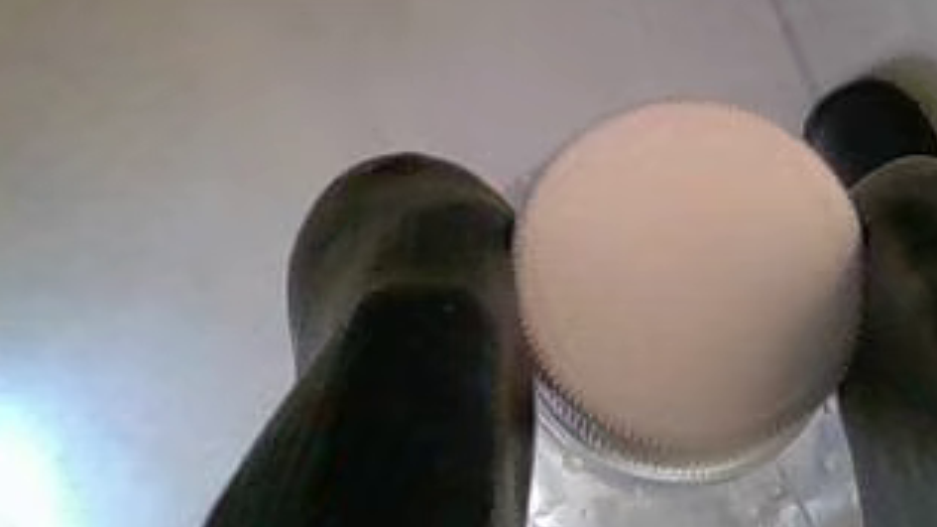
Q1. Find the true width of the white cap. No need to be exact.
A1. 25 mm

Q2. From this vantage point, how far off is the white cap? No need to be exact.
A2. 89 mm

